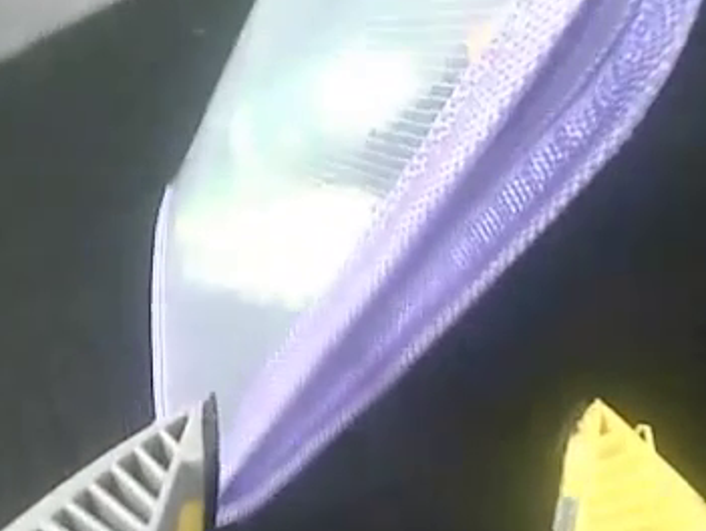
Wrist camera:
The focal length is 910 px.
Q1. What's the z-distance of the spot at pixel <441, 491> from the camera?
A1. Roughly 26.0 centimeters.

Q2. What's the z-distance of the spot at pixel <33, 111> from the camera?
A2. Roughly 38.7 centimeters.

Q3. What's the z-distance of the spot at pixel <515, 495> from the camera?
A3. Roughly 25.5 centimeters.

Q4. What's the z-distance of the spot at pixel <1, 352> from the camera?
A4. Roughly 32.7 centimeters.

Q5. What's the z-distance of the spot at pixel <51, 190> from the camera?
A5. Roughly 36.3 centimeters.

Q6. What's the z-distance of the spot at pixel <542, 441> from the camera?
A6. Roughly 26.2 centimeters.

